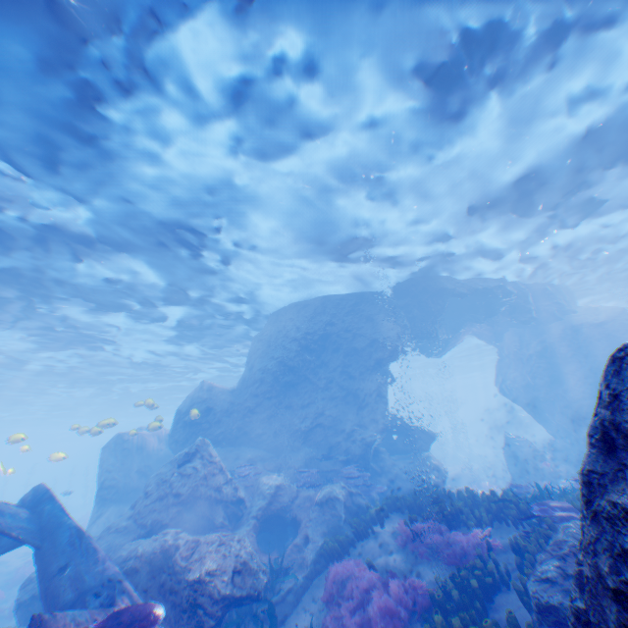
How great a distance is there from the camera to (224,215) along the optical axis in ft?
39.1

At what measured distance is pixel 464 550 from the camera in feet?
26.5

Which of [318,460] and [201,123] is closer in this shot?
[201,123]

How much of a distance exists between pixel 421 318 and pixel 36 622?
19319mm

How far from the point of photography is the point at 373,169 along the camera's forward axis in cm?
1075

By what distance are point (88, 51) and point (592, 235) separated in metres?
22.2

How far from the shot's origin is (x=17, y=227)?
36.6 feet

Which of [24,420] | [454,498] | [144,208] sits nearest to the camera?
[144,208]

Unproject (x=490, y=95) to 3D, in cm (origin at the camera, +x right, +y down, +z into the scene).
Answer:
(496, -614, 884)

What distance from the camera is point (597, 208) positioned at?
14547 millimetres

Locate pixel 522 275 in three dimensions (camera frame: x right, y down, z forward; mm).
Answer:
(13561, -2521, 20422)

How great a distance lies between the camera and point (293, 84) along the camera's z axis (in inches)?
312

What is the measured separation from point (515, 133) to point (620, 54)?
2.64 meters

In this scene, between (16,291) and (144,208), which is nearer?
(144,208)

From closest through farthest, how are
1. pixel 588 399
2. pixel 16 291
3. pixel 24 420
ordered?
pixel 16 291
pixel 588 399
pixel 24 420

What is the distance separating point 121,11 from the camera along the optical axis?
625cm

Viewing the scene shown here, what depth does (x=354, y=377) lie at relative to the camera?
60.6 feet

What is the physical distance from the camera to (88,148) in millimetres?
8797

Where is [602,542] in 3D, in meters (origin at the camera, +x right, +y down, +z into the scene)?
(2.02, 1.59, 2.19)

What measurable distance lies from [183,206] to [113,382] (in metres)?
28.5

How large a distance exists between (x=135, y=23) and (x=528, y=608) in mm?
13741

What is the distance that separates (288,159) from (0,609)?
24.4 metres
